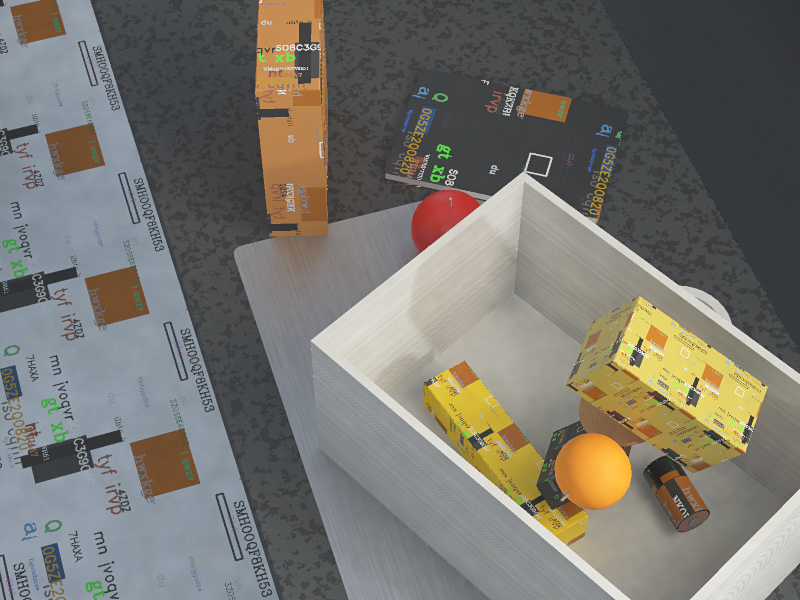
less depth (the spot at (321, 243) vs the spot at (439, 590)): spot at (439, 590)
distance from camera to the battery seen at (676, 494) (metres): 1.49
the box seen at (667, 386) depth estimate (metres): 1.34
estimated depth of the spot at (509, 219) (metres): 1.55
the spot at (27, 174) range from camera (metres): 2.97
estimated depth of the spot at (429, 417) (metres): 1.57
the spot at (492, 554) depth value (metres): 1.40
